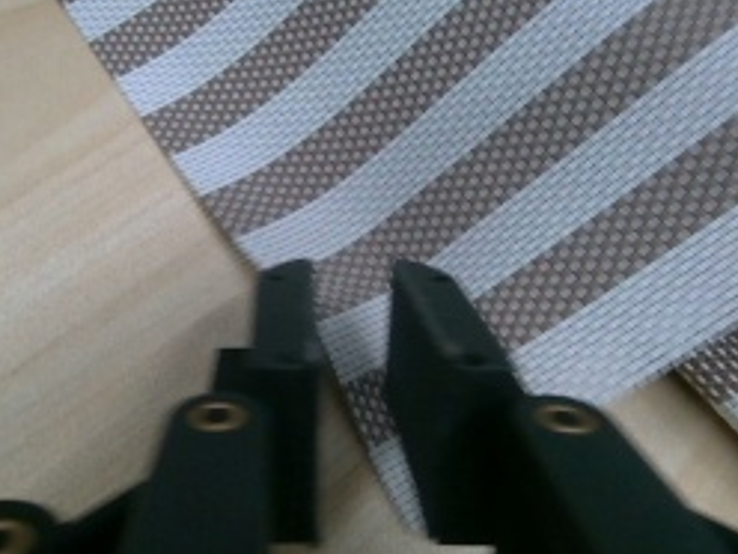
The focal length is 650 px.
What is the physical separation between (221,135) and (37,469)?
0.220ft

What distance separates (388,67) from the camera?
0.11 m

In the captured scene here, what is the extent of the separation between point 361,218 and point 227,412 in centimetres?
5.1

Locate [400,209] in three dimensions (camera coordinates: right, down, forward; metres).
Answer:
(0.005, -0.011, 0.109)

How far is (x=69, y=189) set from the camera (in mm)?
117

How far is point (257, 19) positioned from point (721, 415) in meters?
0.12

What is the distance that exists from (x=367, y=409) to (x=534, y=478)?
35 millimetres

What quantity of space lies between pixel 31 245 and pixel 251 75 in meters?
0.05

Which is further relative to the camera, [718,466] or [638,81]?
[718,466]

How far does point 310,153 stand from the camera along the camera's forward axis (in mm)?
116

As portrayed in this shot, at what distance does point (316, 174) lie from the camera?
114 millimetres

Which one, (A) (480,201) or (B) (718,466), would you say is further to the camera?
(B) (718,466)

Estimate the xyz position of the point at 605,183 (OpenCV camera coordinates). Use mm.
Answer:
(34, -14, 99)

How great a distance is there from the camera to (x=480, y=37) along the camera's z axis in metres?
0.11

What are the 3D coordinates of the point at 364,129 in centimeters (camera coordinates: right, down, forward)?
(-0.1, -2.6, 11.5)

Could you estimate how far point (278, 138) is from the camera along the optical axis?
117 mm

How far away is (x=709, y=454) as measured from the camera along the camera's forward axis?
0.13 meters

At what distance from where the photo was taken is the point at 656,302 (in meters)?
0.10

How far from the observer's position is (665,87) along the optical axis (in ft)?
0.32
